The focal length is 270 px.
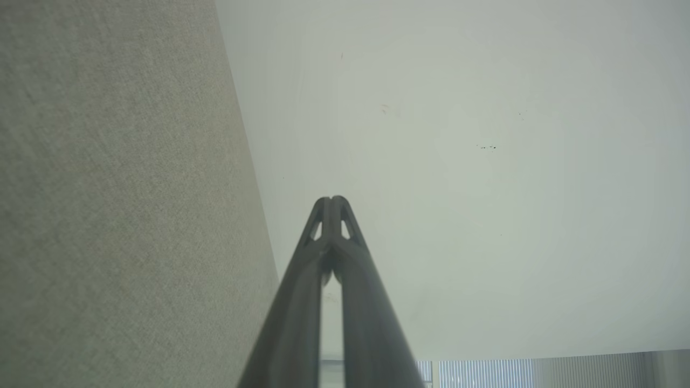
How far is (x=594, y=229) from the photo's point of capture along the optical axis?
2.314 ft

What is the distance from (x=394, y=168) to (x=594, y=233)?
610 mm

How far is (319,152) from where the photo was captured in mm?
627

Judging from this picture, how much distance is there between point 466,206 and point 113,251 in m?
0.72

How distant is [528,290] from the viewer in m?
0.83

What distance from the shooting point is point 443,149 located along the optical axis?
62.0cm

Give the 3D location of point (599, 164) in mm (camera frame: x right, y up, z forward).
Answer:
(624, 52, 618)

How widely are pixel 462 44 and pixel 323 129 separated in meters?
0.33

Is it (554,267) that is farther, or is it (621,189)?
(554,267)

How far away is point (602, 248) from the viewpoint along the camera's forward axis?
738 mm

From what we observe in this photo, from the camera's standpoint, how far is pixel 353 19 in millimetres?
480

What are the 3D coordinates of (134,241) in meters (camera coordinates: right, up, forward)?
(-0.138, -0.037, 0.169)

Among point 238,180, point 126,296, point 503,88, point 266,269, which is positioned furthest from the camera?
point 503,88

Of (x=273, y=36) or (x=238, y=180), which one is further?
(x=273, y=36)

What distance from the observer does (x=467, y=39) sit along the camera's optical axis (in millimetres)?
498

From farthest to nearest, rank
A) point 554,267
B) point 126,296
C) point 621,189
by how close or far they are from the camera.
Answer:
point 554,267, point 621,189, point 126,296

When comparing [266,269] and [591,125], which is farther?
[591,125]

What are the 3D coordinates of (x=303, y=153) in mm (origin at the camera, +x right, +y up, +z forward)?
(-97, 76, 628)

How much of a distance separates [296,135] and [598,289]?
3.457 ft

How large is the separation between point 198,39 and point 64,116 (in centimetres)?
15.7

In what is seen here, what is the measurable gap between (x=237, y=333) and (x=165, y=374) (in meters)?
0.13

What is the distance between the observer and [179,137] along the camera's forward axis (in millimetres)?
214

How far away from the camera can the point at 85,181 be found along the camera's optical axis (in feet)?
0.45
